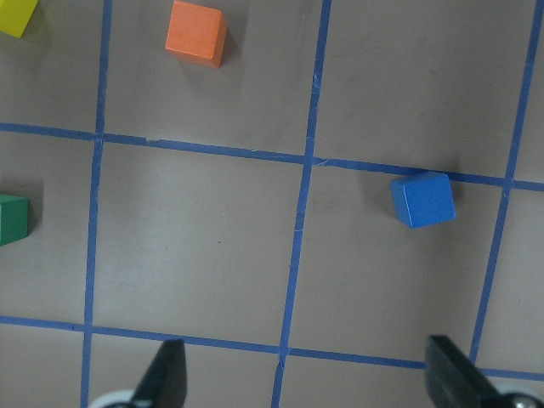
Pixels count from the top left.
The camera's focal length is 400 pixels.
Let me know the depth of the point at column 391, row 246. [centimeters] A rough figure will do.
Estimated at 47 cm.
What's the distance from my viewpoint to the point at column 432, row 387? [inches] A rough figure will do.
That's 5 in.
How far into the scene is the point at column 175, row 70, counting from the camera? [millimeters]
The depth is 444 mm.
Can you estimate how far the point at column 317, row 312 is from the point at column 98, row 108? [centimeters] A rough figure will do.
Estimated: 35 cm.
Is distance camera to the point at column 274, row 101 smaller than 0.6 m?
yep
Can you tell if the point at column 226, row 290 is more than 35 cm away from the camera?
yep
